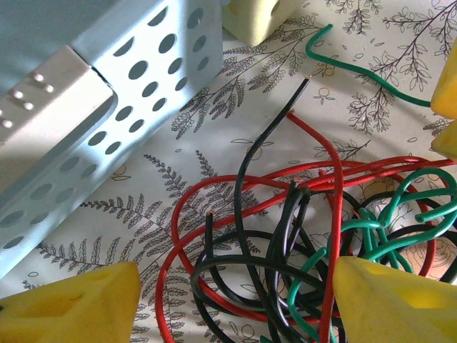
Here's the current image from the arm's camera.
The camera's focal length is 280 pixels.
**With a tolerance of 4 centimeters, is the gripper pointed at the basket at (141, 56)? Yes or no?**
No.

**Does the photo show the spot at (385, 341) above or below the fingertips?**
Below.

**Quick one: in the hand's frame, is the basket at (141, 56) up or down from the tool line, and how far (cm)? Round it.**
7 centimeters up.

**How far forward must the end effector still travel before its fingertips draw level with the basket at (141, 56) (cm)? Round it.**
About 3 centimeters.

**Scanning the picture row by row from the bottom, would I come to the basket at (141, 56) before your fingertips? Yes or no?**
No.

